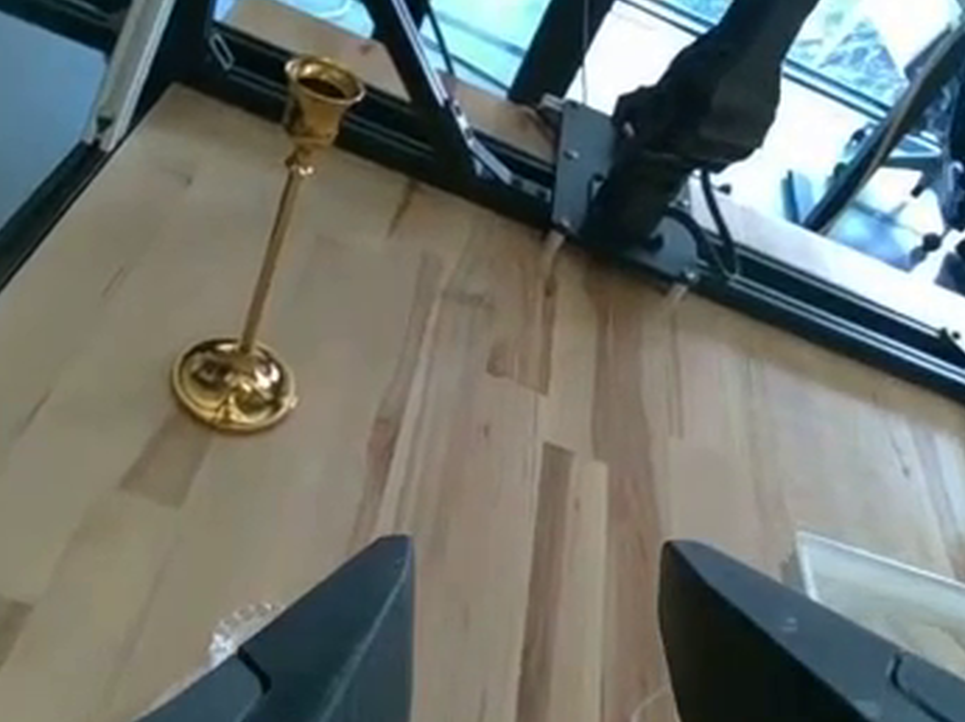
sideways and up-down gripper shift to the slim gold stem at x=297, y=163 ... Left by 3.3 in; up by 0.8 in
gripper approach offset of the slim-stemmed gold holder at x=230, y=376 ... 14.5 in
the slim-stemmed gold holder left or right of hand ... Left
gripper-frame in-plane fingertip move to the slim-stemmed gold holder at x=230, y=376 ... Left by 5.4 in; down by 3.8 in
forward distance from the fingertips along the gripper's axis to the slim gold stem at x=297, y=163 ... 12.1 in
